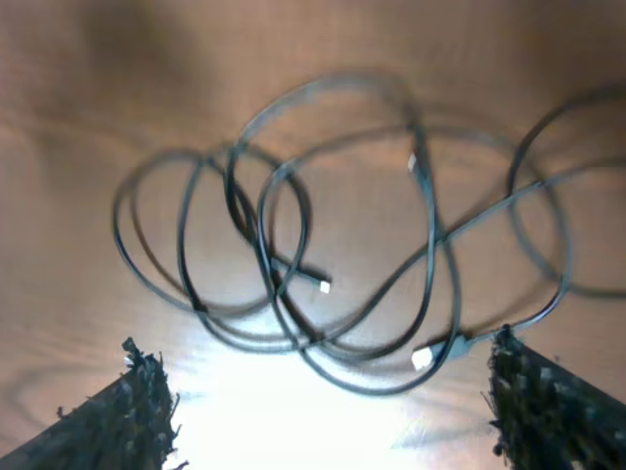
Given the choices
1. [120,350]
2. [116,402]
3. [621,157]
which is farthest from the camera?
[120,350]

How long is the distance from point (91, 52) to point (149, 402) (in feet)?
1.16

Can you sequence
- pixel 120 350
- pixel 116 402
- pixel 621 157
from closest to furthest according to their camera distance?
pixel 116 402 < pixel 621 157 < pixel 120 350

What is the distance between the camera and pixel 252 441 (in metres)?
0.34

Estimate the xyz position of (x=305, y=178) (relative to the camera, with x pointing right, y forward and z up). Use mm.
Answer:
(-5, 330, 44)

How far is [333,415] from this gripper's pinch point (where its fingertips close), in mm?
256

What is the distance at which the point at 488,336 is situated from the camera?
0.31 meters

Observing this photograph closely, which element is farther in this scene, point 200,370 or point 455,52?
point 200,370

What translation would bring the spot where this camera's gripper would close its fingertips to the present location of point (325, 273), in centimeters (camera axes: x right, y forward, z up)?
(0.9, 23.4, 0.5)

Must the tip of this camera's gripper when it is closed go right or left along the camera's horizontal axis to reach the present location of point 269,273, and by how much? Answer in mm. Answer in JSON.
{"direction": "left", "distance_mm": 35}

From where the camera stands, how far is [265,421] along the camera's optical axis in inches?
13.14

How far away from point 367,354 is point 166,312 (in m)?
0.16

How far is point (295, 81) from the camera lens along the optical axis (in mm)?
331

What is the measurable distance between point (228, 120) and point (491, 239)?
0.729 ft

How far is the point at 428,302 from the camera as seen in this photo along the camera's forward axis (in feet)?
1.05

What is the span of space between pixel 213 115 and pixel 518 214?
0.25 m

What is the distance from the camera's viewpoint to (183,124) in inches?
13.41

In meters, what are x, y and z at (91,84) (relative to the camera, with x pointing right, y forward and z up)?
(-0.183, 0.349, 0.125)

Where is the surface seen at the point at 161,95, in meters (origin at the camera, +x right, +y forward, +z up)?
(-0.123, 0.343, 0.113)

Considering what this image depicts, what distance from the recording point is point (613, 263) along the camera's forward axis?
30.4cm

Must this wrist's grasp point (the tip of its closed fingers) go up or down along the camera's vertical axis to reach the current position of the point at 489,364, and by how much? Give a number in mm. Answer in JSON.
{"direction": "down", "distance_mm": 63}

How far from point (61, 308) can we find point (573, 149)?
0.42 metres

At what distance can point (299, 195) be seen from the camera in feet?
1.08

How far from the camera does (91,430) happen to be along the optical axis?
0.221 feet

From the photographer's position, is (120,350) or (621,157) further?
(120,350)

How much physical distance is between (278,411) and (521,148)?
10.78 inches
